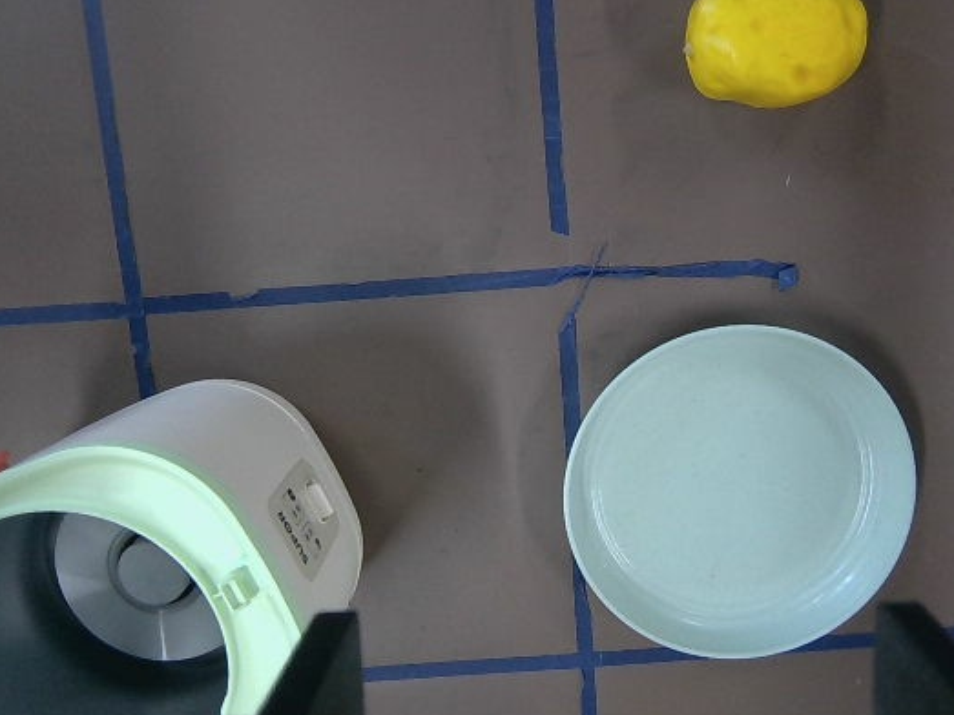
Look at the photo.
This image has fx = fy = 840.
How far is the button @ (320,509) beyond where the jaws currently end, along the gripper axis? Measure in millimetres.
254 mm

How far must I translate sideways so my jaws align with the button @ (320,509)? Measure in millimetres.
127 mm to the left

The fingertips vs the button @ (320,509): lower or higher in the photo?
lower

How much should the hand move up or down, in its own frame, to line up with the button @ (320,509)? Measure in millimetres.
60 mm down

